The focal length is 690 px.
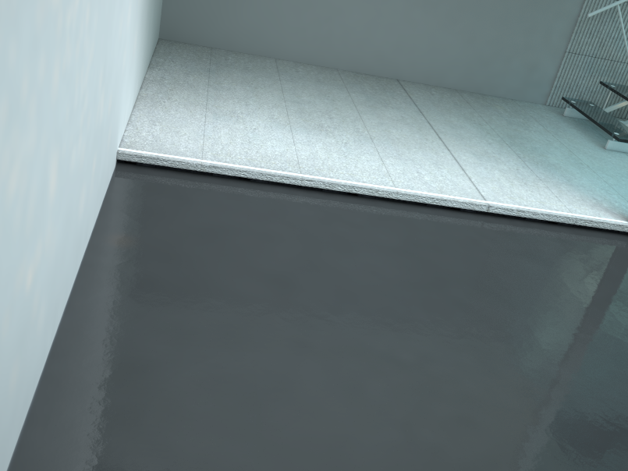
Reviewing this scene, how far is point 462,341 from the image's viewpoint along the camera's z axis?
7.54ft

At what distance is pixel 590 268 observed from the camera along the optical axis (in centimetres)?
299

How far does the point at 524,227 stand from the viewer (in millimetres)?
3239

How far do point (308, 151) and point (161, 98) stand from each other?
864 millimetres

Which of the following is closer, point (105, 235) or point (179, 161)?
point (105, 235)

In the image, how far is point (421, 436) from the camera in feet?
6.11

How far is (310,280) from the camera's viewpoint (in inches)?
95.9

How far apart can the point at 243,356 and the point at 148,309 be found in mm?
338

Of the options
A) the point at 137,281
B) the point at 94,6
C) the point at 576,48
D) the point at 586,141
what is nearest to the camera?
the point at 94,6

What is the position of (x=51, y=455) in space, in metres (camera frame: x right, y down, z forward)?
(-0.59, 0.49, 1.55)

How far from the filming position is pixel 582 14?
487 centimetres

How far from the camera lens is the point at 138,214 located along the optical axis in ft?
8.51

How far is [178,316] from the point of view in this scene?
2.10 metres

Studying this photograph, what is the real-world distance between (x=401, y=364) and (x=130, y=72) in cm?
180

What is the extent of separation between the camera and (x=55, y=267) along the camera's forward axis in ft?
5.80

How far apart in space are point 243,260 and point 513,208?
4.74 ft

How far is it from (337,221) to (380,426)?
1175 millimetres

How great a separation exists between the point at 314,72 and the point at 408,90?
0.67m

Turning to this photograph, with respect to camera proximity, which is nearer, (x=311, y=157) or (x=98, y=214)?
(x=98, y=214)

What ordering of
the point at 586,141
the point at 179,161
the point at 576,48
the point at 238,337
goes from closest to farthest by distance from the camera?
1. the point at 238,337
2. the point at 179,161
3. the point at 586,141
4. the point at 576,48

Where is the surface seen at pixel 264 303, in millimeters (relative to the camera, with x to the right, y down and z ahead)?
(-163, 222, 2249)

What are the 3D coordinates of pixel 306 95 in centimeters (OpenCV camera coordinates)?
(-5, -85, 416)

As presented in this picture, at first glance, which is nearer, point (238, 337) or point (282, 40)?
point (238, 337)
